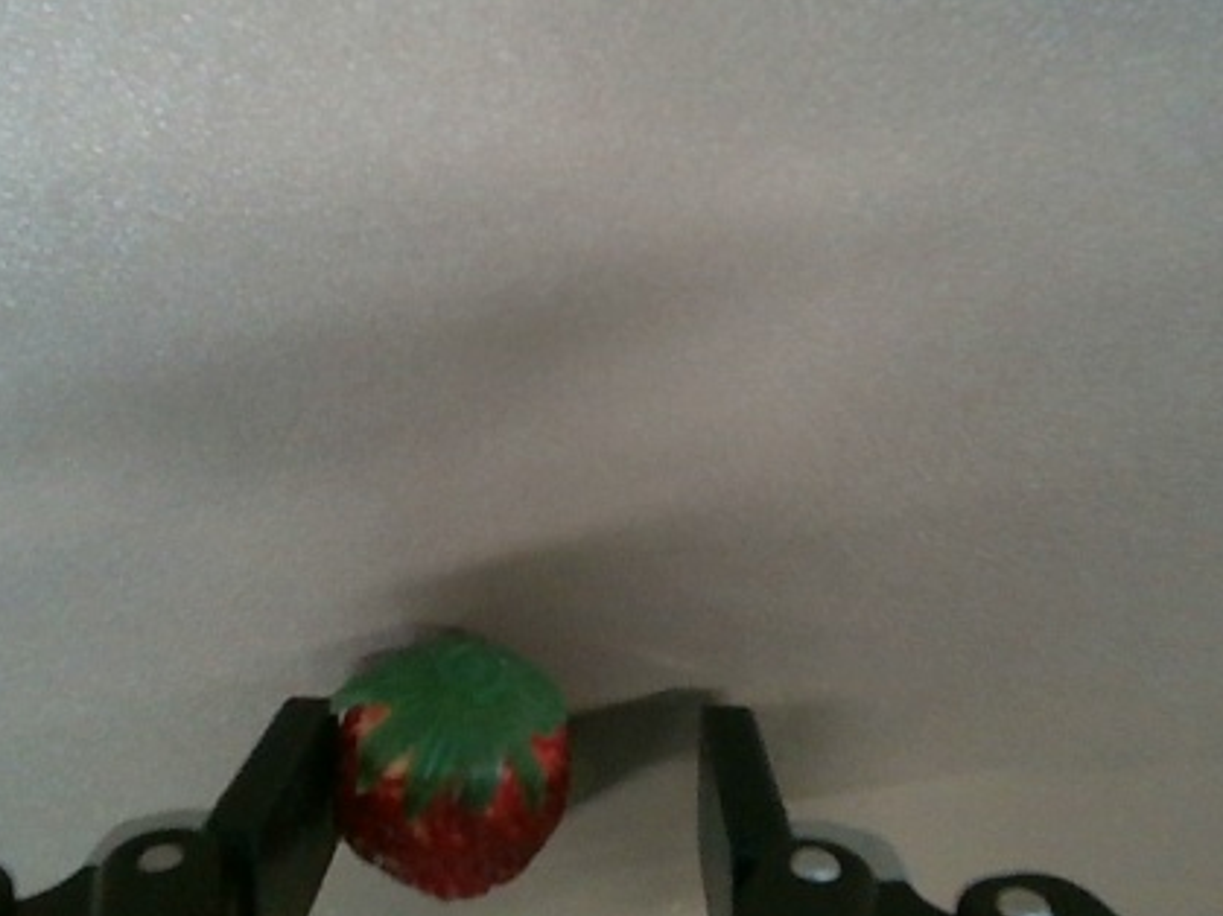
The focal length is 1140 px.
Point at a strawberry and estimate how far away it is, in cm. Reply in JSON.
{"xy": [450, 727], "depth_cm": 13.9}
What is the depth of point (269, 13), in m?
0.134
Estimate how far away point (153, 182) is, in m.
0.141
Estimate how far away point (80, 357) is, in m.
0.149
